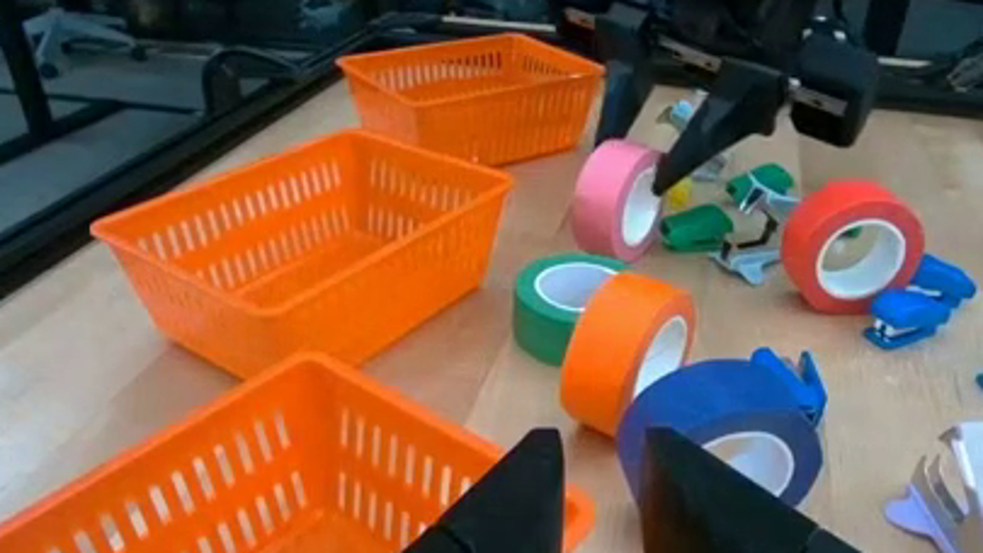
Does the ray from the fingers go within 1 inch of the pink tape roll located at x=617, y=207? Answer: No
Sideways adjustment for the blue tape roll located at x=719, y=398? Answer: Around 1.9 inches right.
